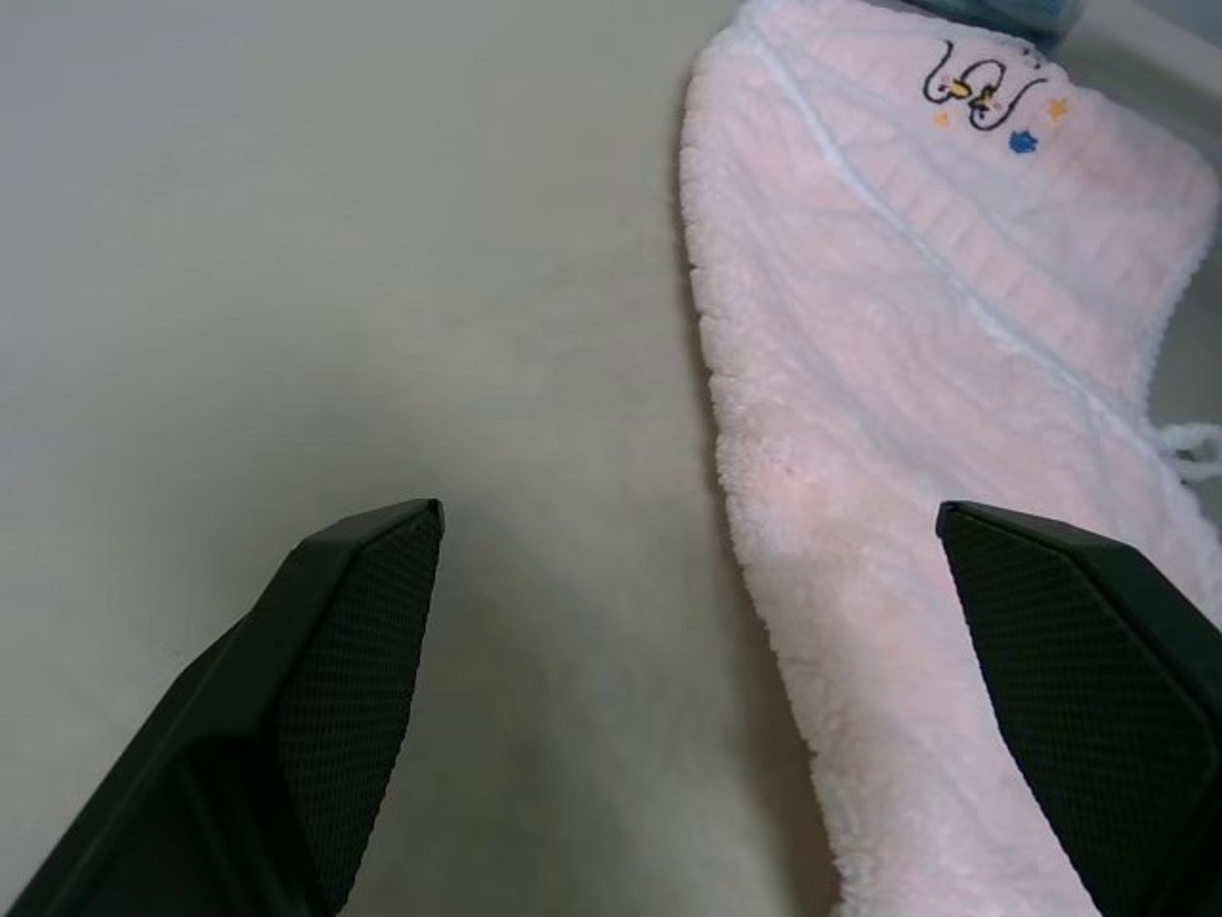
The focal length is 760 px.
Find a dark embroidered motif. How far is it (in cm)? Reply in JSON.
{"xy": [978, 86], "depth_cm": 32.3}
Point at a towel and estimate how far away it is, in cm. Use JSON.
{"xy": [948, 247], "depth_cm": 25.5}
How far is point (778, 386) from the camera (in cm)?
19.4
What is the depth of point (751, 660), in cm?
15.7
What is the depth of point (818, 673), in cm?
15.5
